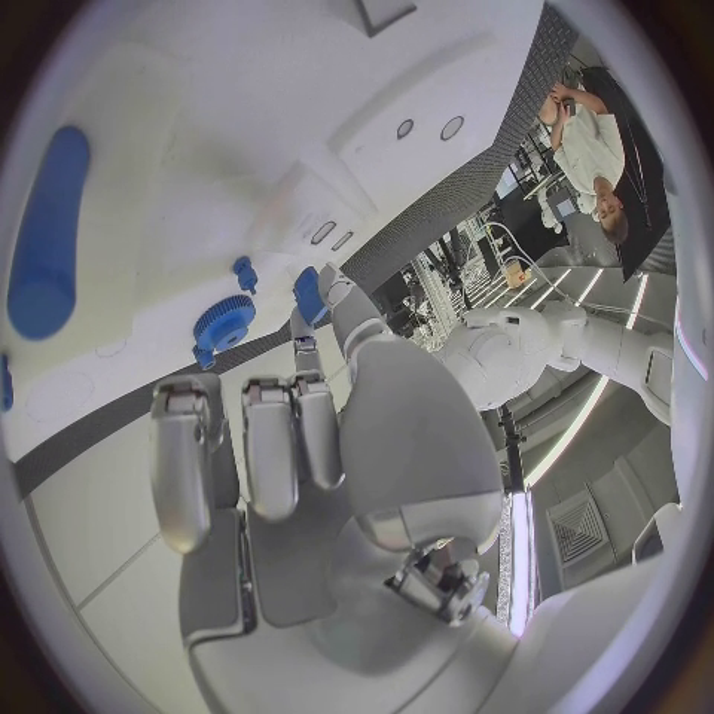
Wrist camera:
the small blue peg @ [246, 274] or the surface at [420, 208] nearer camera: the small blue peg @ [246, 274]
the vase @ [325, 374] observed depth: not in the image
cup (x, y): cup not found
